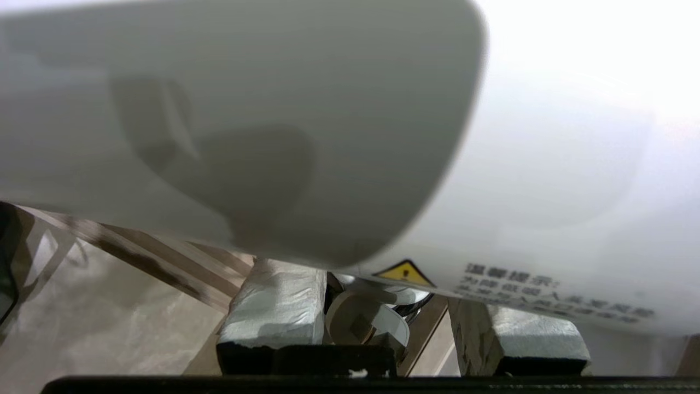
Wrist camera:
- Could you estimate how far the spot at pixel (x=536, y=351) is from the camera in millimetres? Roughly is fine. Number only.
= 75
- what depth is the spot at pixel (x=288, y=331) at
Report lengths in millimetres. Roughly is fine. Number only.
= 78
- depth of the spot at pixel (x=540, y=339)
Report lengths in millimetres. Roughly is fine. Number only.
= 77
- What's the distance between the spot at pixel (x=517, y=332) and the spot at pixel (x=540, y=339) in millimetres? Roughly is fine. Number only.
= 5
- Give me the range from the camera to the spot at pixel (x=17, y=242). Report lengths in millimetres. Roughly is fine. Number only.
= 529
